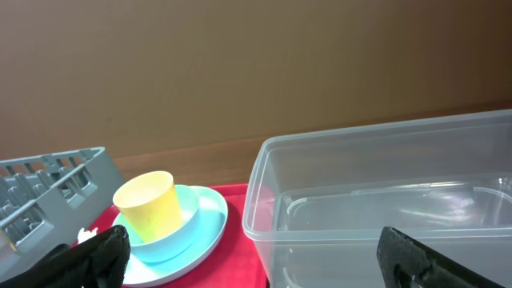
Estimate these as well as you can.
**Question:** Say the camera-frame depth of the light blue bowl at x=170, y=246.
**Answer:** 30.4 cm

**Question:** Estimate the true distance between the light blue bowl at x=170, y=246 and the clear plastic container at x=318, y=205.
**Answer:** 20.3 cm

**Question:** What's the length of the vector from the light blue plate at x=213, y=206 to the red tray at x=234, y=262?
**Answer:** 9.1 cm

